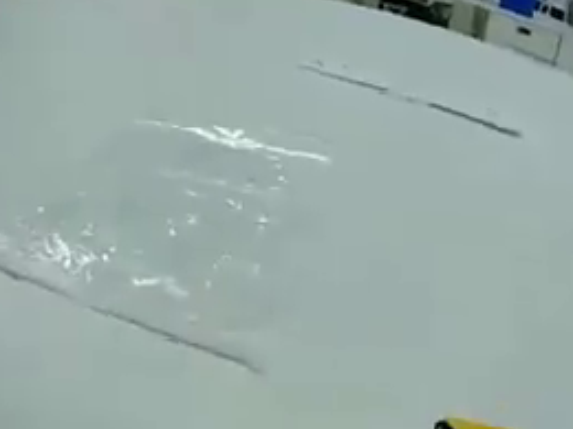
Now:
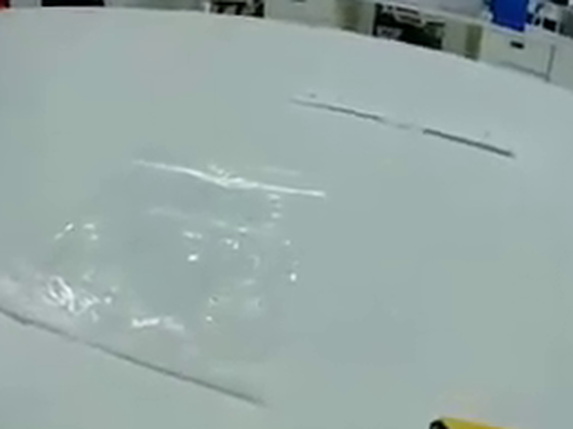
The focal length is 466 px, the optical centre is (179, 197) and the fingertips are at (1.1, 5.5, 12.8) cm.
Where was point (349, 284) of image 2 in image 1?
[352, 252]
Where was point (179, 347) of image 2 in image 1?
[176, 309]
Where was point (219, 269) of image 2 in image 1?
[219, 231]
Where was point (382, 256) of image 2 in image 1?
[386, 225]
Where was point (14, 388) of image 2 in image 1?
[6, 347]
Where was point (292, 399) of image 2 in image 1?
[288, 367]
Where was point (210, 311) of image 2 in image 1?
[209, 274]
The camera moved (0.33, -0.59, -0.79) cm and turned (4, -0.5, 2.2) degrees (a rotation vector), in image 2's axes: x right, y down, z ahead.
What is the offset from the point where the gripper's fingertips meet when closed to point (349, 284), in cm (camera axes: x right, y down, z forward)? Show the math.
In image 1: (352, 252)
Lens distortion: too large to triangulate
Estimated depth ≈ 27.6 cm
Right of the camera ≈ 10.7 cm
Down from the camera ≈ 5.5 cm
From the fingertips = (right, down, depth) - fingertips = (10.7, 5.5, 27.6) - (1.1, 5.5, 12.8) = (9.6, 0.0, 14.8) cm
Is that point where the fingertips would close? no
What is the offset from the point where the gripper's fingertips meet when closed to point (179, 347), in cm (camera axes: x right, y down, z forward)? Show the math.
In image 1: (176, 309)
Lens distortion: small
Corrected for the turn = (176, 309) rotated by (-4, 0.5, -2.2) degrees = (185, 344)
Disparity in x = 185 - 179 = 6 px, too small to triangulate
Estimated depth ≈ 23.7 cm
Right of the camera ≈ 0.0 cm
Down from the camera ≈ 7.9 cm
From the fingertips = (right, down, depth) - fingertips = (0.0, 7.9, 23.7) - (1.1, 5.5, 12.8) = (-1.1, 2.4, 10.9) cm
Is that point where the fingertips would close? no
